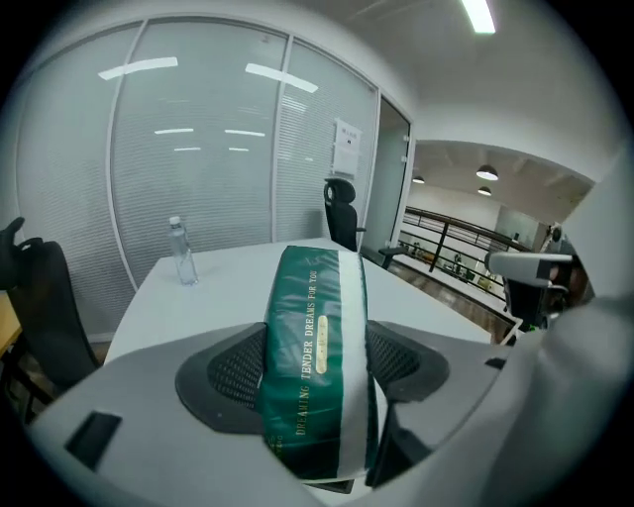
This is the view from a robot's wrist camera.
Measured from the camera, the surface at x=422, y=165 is 3.380m away.
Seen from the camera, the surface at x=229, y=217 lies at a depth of 0.906m.
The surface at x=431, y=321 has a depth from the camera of 0.375m.
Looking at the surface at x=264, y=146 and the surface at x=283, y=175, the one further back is the surface at x=283, y=175.
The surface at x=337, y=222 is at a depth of 1.055m.
